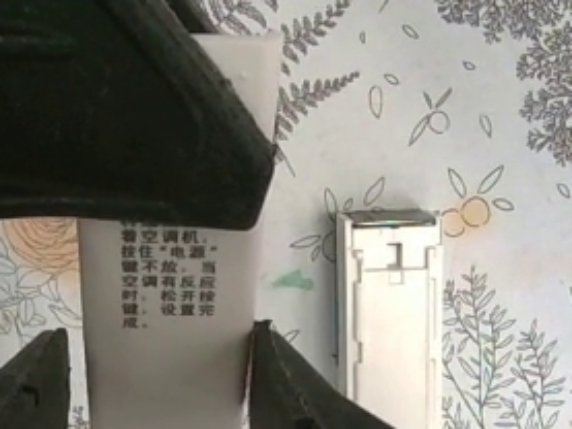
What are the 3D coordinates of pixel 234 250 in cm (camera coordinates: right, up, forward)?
(-0.8, -0.6, 12.4)

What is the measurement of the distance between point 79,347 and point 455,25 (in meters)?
0.16

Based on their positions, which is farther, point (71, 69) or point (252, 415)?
point (252, 415)

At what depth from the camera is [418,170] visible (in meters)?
0.27

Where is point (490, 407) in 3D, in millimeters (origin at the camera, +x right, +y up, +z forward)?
(67, -64, 280)

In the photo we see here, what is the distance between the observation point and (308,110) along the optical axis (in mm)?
262

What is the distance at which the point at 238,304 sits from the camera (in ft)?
0.43

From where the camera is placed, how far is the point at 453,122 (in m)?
0.27

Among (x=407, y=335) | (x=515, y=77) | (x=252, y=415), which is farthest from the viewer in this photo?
(x=515, y=77)

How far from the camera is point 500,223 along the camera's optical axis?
0.894 feet

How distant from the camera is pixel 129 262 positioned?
0.403 feet

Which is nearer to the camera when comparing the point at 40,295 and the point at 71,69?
the point at 71,69

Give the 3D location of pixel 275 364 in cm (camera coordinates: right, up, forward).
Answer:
(-0.2, -2.3, 12.4)

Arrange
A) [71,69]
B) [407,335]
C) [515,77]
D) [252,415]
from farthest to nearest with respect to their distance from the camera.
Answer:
[515,77] → [407,335] → [252,415] → [71,69]

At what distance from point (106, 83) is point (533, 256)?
0.681ft

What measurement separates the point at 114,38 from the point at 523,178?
20.2cm

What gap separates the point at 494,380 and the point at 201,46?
20.8cm

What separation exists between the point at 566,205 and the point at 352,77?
80mm

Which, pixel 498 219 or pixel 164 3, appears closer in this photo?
pixel 164 3

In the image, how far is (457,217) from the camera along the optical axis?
0.889 feet

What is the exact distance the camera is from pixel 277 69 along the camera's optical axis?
0.357 feet

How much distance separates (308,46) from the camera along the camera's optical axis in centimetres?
26.0
